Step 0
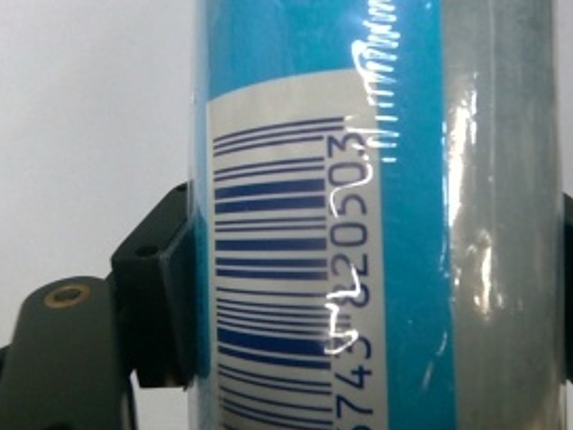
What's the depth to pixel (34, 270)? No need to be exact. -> roughly 9 inches
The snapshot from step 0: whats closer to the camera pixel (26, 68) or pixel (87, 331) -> pixel (87, 331)
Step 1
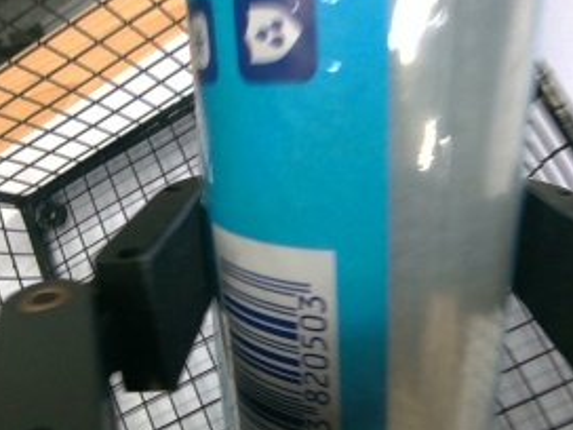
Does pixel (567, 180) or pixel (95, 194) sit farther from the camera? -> pixel (95, 194)
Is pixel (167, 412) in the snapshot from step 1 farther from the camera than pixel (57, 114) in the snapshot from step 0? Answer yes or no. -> no
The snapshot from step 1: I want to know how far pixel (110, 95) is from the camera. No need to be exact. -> roughly 9 inches
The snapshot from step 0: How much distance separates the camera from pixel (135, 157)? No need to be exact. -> roughly 9 inches
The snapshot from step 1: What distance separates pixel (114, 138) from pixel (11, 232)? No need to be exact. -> roughly 3 inches
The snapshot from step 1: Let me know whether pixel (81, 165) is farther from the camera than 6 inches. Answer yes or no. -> yes
